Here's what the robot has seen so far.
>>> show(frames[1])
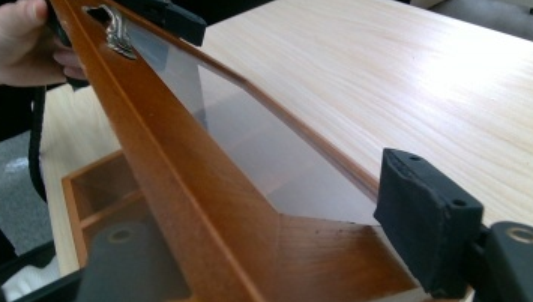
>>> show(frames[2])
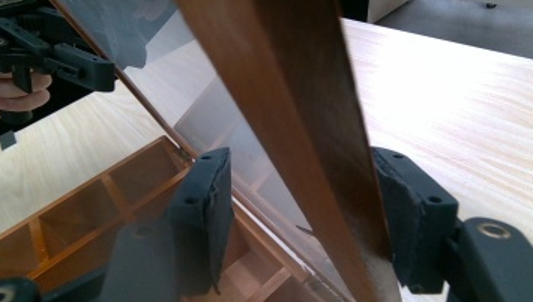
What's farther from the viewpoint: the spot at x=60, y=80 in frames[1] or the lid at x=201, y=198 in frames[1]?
The spot at x=60, y=80 in frames[1]

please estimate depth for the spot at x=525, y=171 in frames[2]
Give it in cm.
26.2 cm

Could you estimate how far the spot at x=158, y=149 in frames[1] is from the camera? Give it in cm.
7.3 cm

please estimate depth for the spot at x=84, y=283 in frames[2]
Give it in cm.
6.2 cm

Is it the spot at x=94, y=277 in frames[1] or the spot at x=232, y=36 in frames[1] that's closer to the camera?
The spot at x=94, y=277 in frames[1]

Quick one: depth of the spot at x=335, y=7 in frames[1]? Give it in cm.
59.4 cm

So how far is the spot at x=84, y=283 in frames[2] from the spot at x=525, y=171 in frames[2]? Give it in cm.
31.9 cm

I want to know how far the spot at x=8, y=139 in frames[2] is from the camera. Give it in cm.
50.0 cm

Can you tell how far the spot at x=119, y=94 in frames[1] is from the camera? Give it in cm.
9.0 cm

